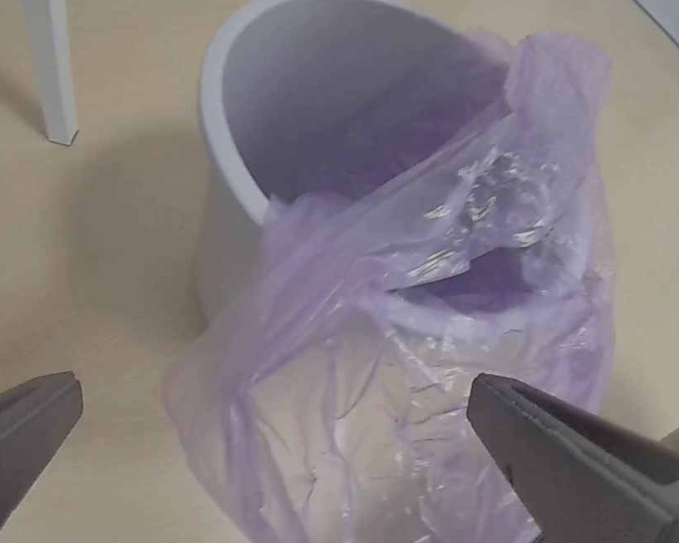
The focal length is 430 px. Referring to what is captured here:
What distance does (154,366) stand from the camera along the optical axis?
335mm

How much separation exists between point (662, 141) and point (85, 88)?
1273 mm

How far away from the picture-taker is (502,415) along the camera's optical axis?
0.299 feet

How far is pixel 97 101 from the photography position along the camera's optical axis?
0.400 m

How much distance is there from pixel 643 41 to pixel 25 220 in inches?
80.20

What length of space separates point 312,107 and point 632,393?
1.834 feet

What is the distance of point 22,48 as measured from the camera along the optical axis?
0.380 metres

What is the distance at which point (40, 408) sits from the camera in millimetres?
73

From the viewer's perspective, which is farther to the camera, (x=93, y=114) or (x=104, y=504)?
(x=93, y=114)

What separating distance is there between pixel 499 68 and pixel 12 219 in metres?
0.423

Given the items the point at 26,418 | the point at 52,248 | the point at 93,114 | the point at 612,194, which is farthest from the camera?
the point at 612,194

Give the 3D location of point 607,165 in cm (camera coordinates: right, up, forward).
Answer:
(52.6, 18.0, 76.6)

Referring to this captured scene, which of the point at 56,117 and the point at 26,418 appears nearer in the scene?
the point at 26,418

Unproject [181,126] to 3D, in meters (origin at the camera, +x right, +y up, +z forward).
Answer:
(-0.172, 0.155, 0.431)

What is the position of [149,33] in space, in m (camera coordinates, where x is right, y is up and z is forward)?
(-0.245, 0.304, 0.465)

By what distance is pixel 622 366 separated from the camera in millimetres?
552

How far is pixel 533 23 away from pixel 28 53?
111.5cm

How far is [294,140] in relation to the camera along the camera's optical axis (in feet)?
1.124

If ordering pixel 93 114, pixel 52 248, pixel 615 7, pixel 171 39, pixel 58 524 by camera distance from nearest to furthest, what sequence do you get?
1. pixel 58 524
2. pixel 52 248
3. pixel 93 114
4. pixel 171 39
5. pixel 615 7

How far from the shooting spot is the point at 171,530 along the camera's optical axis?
0.970 feet

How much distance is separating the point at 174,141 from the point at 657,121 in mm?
1246

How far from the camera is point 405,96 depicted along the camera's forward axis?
314mm

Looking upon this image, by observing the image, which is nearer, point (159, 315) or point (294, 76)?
point (294, 76)
